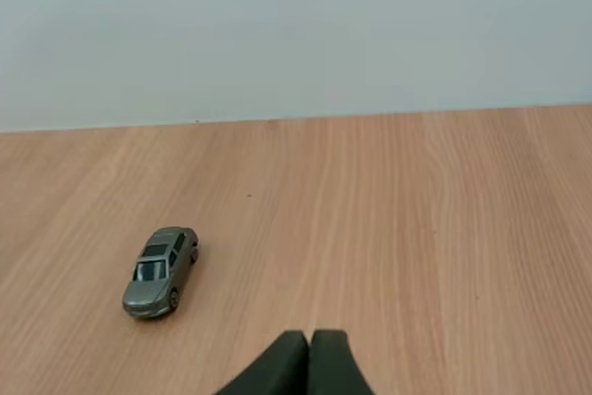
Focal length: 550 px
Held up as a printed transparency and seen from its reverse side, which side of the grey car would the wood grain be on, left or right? left
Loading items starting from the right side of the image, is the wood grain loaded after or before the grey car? before
